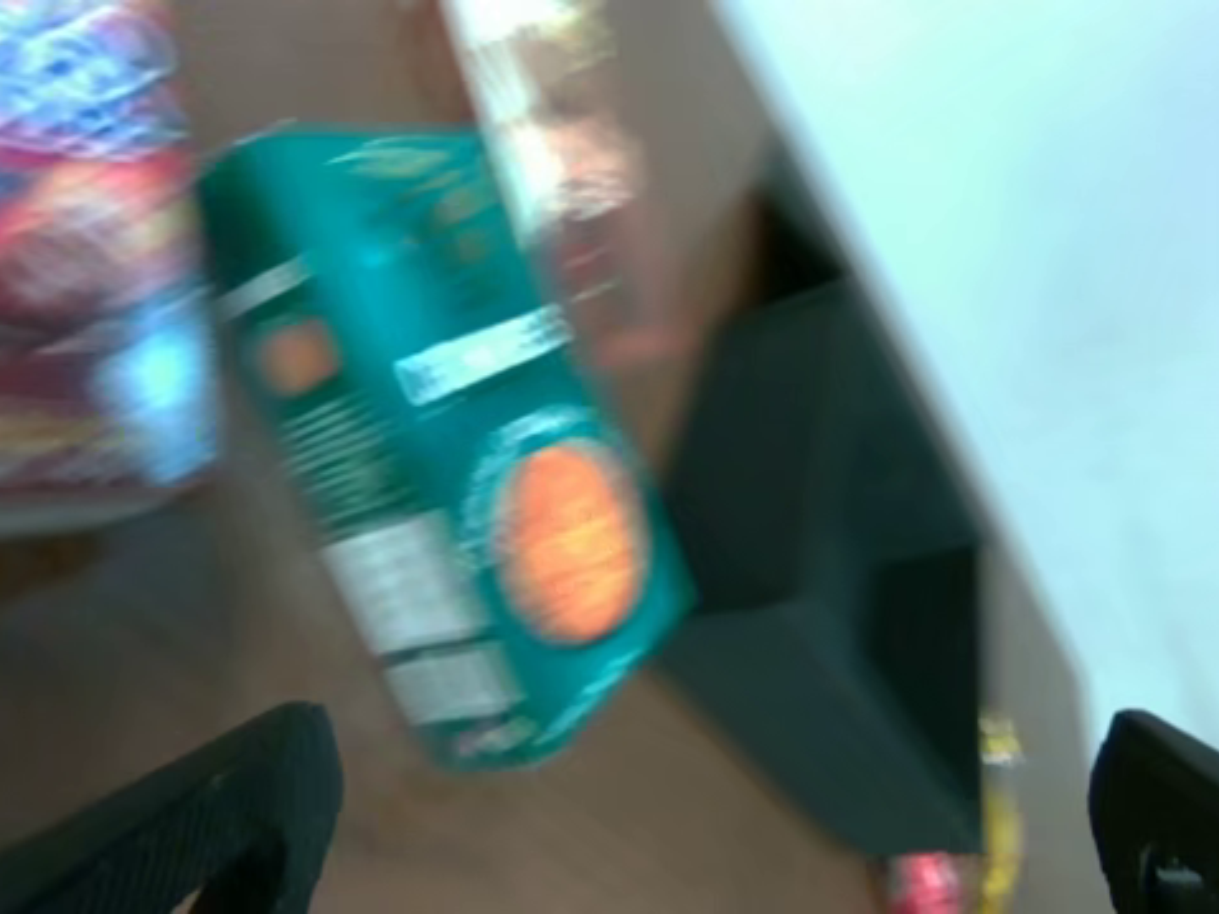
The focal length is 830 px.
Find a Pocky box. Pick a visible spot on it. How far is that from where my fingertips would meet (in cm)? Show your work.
Where the fingertips would meet: at (700, 749), depth ~ 9.5 cm
Pocky box: at (504, 559), depth ~ 21.3 cm
Ahead = object depth - fingertip depth = 21.3 - 9.5 = 11.8 cm
Right of the fingertips ~ -5.2 cm
Down from the fingertips ~ -0.7 cm
Total distance = sqrt(ahead**2 + right**2 + down**2) = sqrt(11.8**2 + (-5.2)**2 + (-0.7)**2) = 12.9 cm
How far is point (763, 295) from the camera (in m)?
0.49
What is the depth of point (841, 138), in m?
0.62
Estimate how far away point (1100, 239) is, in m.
0.65
